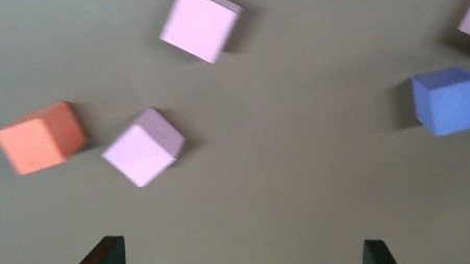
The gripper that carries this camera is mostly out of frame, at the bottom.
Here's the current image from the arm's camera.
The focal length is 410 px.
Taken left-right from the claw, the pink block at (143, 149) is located 5.4 inches left.
